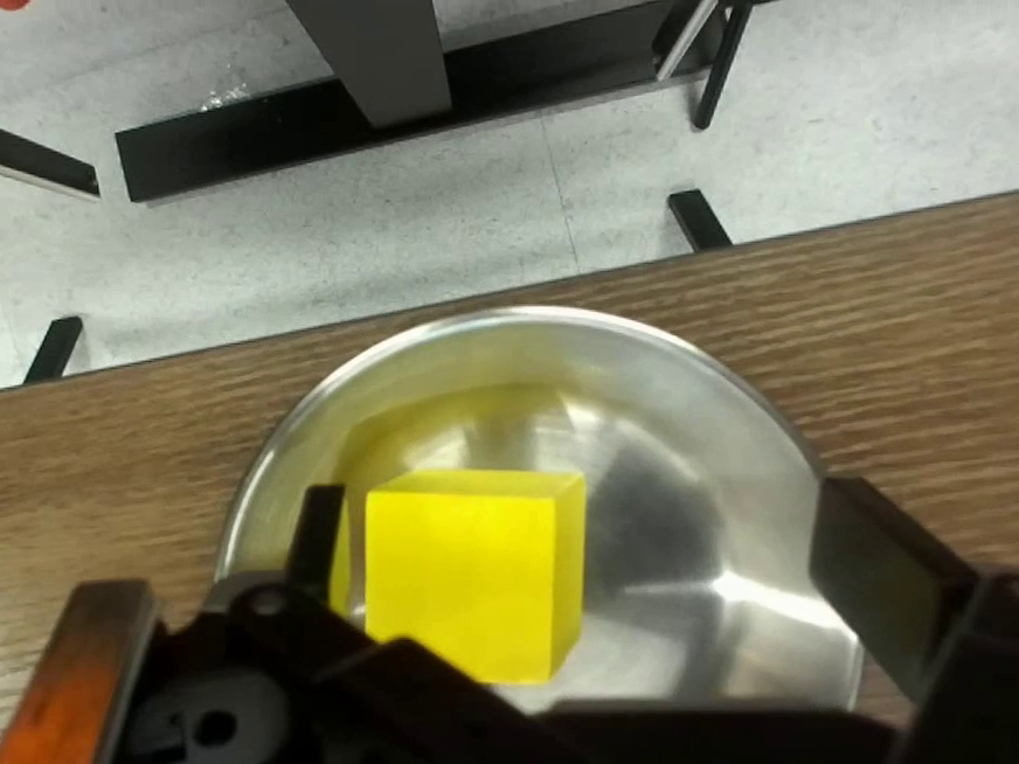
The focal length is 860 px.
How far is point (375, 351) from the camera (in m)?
0.180
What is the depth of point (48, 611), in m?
0.217
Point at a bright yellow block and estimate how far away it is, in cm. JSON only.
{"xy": [475, 533], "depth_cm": 17.5}
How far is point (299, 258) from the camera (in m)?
0.905
